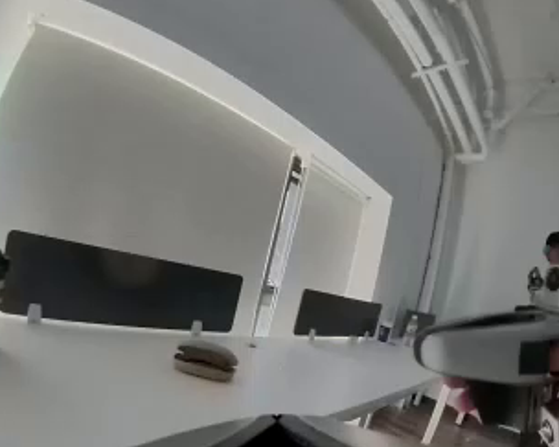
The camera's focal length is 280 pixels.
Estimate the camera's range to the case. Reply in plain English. About 0.64 m from the camera.
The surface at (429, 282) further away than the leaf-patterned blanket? I don't see a leaf-patterned blanket.
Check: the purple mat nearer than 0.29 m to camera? The camera can't see the purple mat from here.
